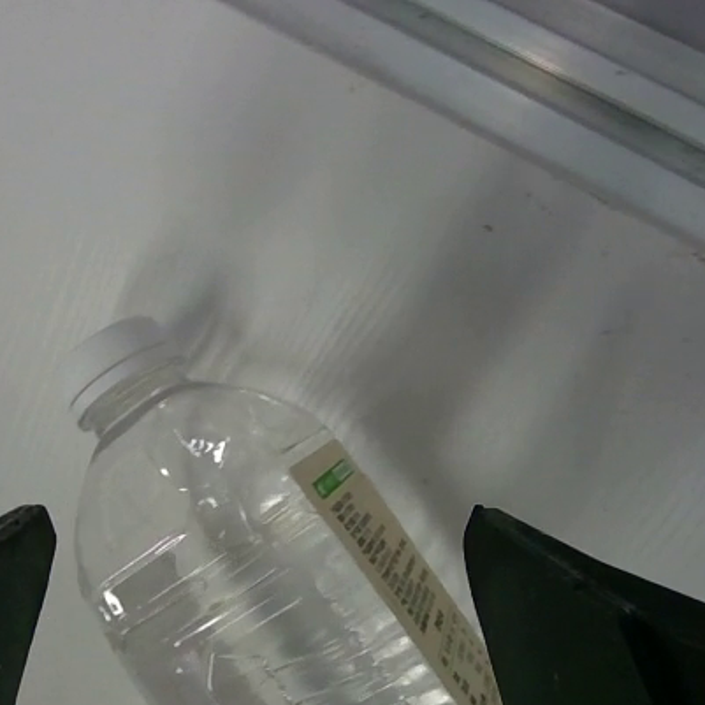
Estimate the left/right move needed to align the gripper with the white cap at pixel (129, 347).
1. left: 38 millimetres
2. right: 38 millimetres
-> 1
I need to line up with the yellowish label at pixel (343, 496). How far sideways?
1. left: 25 millimetres
2. right: 25 millimetres
-> 2
how far do I still have to push forward to be even with the white cap at pixel (129, 347)
1. 116 millimetres
2. 302 millimetres
3. 72 millimetres
4. 187 millimetres
-> 3
how far ahead along the gripper direction is the yellowish label at pixel (343, 496)
No need to be exact.
-> 30 millimetres.
